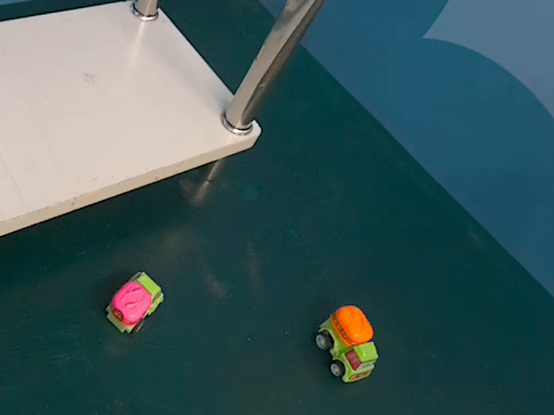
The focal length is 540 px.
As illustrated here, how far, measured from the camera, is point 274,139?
0.637m

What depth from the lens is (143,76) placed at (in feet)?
1.623

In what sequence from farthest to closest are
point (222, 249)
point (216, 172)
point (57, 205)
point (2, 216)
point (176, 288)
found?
point (216, 172) > point (222, 249) > point (176, 288) > point (57, 205) > point (2, 216)

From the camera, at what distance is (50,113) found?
0.415m

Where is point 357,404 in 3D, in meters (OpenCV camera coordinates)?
(0.055, 0.149, 0.494)

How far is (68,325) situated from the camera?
0.394m

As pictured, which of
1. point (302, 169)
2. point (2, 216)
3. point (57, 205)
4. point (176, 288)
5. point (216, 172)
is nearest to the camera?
point (2, 216)

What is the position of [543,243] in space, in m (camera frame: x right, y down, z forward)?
(0.264, 0.036, 0.737)

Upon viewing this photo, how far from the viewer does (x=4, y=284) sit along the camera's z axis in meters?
0.383

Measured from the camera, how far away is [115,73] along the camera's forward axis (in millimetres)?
478

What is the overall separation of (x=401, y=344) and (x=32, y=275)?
1.091 feet

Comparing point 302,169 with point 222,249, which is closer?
point 222,249

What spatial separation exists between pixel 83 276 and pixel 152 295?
0.062m

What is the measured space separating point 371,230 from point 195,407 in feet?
0.914

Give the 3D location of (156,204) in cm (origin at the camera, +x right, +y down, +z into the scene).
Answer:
(-11.1, 0.0, 50.4)

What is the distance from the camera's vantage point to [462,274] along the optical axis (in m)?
0.650

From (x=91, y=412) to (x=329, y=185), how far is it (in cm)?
35.6

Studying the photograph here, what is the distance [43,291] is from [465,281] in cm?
42.7

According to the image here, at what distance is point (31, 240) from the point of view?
1.361 feet

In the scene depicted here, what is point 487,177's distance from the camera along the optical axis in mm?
745

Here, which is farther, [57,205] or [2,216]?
[57,205]

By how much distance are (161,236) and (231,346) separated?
0.105 metres

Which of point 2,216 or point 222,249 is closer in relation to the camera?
point 2,216
